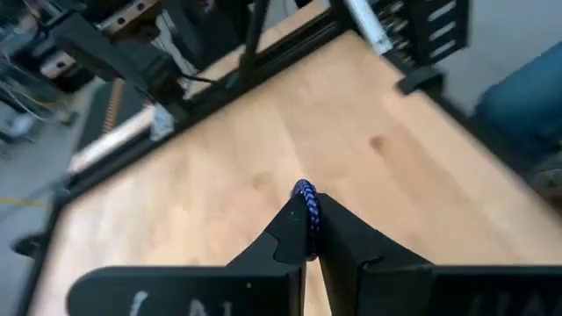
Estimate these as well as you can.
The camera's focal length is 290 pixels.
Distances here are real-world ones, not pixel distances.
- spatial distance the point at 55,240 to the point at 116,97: 307.0 cm.
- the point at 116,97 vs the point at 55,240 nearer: The point at 55,240.
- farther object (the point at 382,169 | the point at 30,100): The point at 30,100.
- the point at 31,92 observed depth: 375.4 cm.
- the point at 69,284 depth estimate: 48.1 cm.
